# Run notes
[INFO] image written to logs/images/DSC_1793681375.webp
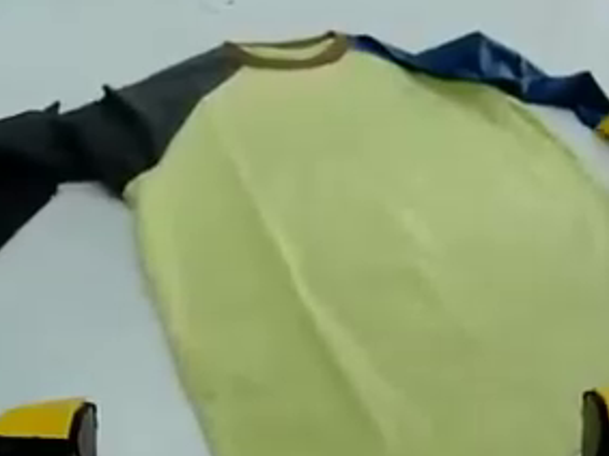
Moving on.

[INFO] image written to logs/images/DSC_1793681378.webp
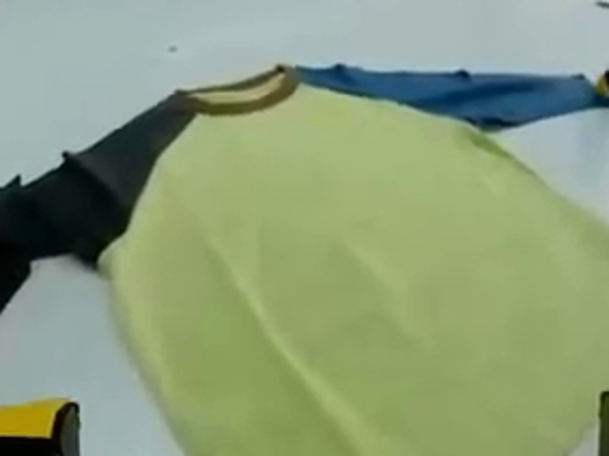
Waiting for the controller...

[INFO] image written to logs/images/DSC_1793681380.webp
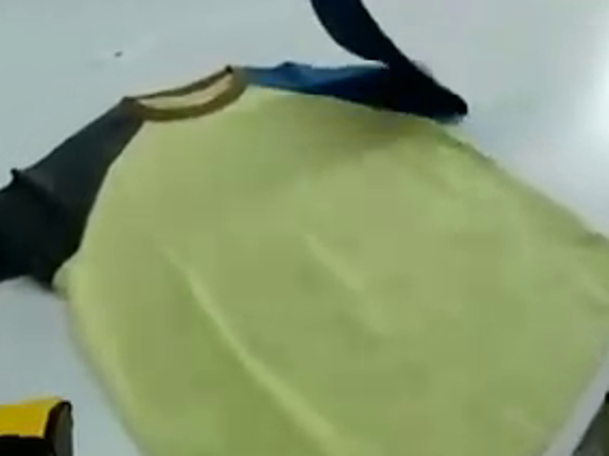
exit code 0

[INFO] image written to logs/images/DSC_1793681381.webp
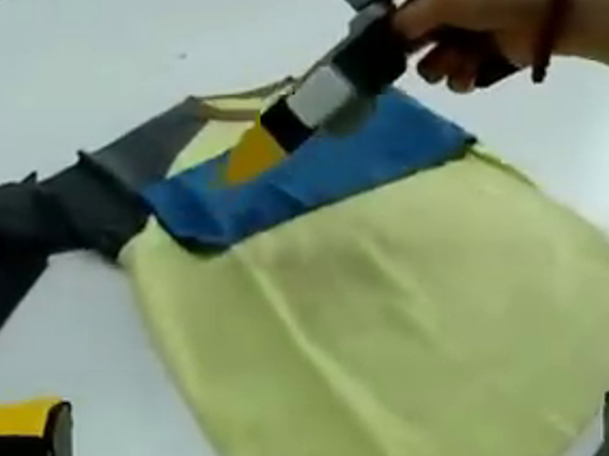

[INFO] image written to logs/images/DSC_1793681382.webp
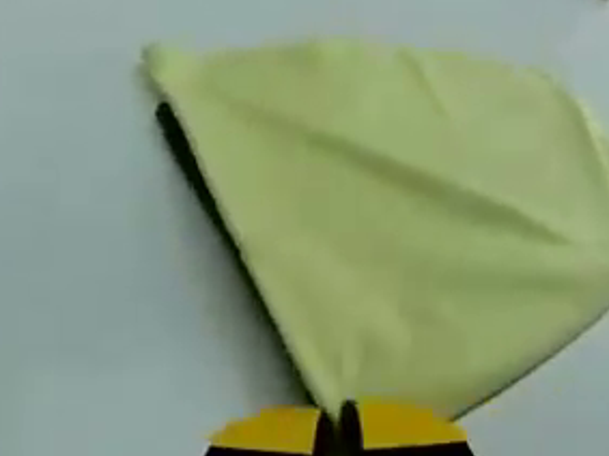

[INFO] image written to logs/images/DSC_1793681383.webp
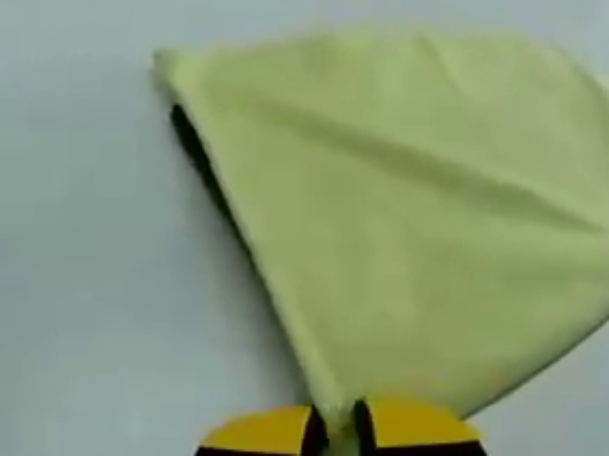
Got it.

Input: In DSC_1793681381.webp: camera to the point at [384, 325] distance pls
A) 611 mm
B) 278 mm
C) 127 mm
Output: B) 278 mm
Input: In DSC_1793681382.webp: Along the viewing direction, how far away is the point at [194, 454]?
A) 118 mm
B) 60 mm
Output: A) 118 mm
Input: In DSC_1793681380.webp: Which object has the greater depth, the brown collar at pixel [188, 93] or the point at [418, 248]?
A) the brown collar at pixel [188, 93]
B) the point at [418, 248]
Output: A) the brown collar at pixel [188, 93]
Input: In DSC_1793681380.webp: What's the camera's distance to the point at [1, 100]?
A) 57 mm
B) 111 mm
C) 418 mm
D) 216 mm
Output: C) 418 mm
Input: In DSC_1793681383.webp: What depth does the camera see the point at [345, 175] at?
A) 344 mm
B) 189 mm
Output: B) 189 mm
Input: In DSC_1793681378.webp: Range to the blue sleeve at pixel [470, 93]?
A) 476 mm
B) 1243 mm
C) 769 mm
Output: A) 476 mm
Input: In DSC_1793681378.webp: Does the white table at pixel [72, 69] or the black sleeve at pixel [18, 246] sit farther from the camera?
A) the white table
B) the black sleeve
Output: A) the white table
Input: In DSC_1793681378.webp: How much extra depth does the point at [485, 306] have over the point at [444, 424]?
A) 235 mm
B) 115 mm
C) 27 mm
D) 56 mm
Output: D) 56 mm
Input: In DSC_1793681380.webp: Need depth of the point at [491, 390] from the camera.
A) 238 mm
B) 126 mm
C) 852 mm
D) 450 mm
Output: A) 238 mm
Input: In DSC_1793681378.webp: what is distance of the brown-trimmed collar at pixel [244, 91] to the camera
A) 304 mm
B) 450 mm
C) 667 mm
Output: B) 450 mm
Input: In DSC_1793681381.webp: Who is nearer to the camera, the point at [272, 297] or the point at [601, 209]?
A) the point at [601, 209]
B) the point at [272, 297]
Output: B) the point at [272, 297]
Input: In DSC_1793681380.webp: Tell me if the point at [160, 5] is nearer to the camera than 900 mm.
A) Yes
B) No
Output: A) Yes
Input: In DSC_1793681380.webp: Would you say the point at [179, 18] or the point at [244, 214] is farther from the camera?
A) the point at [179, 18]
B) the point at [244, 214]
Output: A) the point at [179, 18]
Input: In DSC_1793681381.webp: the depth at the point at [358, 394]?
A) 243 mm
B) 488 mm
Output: A) 243 mm
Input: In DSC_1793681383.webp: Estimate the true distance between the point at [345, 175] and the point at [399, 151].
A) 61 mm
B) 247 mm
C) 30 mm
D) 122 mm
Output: C) 30 mm
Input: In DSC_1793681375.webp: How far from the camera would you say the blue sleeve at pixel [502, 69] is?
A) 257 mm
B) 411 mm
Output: B) 411 mm
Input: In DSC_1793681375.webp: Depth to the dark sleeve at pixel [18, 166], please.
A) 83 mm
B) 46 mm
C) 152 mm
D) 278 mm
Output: D) 278 mm
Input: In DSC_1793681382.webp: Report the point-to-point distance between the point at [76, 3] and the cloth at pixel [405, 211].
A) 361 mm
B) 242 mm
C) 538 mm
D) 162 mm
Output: B) 242 mm
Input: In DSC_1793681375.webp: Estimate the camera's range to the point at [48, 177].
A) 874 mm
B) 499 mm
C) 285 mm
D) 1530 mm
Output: C) 285 mm
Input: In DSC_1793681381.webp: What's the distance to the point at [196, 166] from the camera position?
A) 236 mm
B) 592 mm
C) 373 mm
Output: C) 373 mm
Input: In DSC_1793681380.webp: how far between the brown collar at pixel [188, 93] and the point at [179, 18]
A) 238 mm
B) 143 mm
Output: A) 238 mm
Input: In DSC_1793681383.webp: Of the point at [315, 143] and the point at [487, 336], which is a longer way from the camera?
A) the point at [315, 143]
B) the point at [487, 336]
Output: A) the point at [315, 143]
